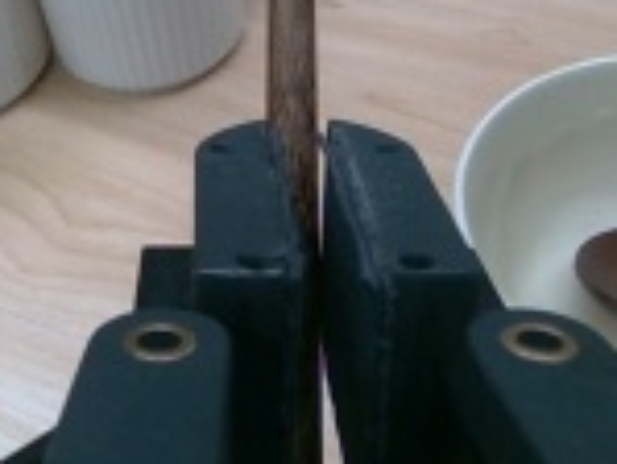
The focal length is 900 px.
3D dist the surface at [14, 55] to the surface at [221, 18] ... 8.7 centimeters
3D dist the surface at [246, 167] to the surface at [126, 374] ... 3.1 centimeters
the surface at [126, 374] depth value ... 6.6 centimeters
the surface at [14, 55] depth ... 35.6 centimeters
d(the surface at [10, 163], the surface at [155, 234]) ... 7.5 centimeters
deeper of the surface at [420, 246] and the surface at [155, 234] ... the surface at [155, 234]
